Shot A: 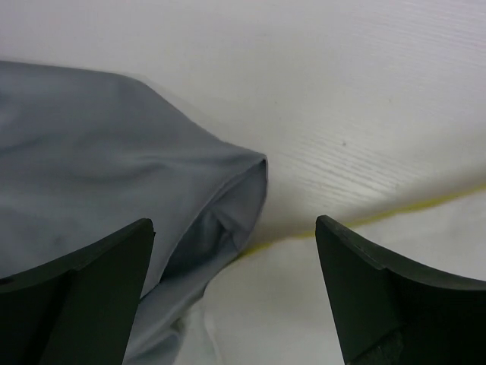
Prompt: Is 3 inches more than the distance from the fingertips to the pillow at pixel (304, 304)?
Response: No.

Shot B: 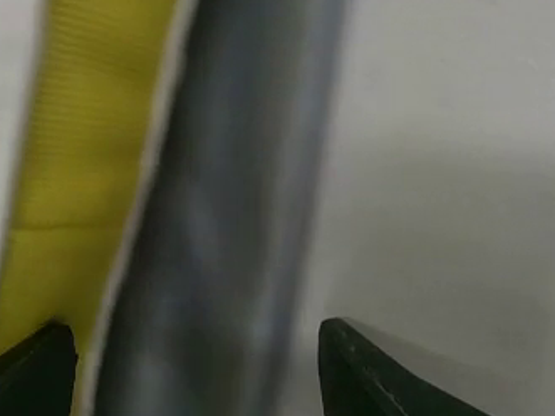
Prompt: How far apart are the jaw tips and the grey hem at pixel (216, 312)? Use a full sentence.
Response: The gap from the gripper tips to the grey hem at pixel (216, 312) is around 0.7 inches.

